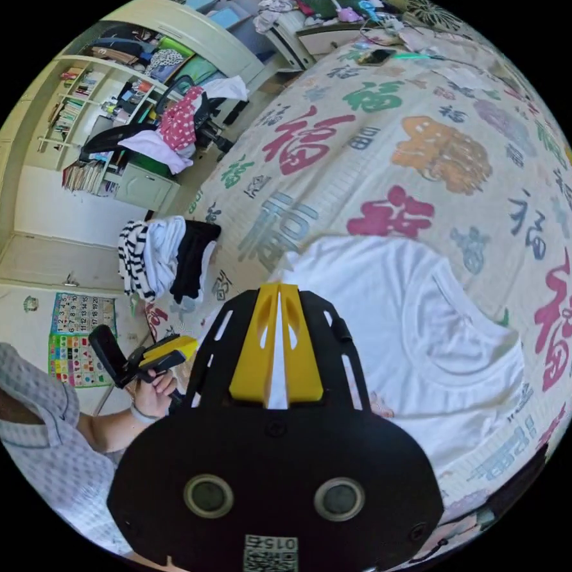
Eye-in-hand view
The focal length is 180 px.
Input: Tell me if the spot at column 227, row 259 is farther away than the spot at column 342, row 192. Reply YES or NO.
Output: YES
Input: What's the depth to the spot at column 265, row 231? Roughly is fine. Tell me briefly.
Output: The camera is 30 cm from the spot at column 265, row 231.
Input: What depth would a depth sensor at the camera report for the spot at column 321, row 279? Roughly is fine. Tell me briefly.
Output: I'd estimate 24 cm.
Input: Give an estimate of the distance between the spot at column 342, row 192 and the spot at column 227, row 259. Roughly is fine. Tell me briefly.
Output: About 24 cm.
Input: In this picture, how far from the camera is the spot at column 145, row 296? Roughly is fine. Tell me briefly.
Output: Somewhere near 28 cm.
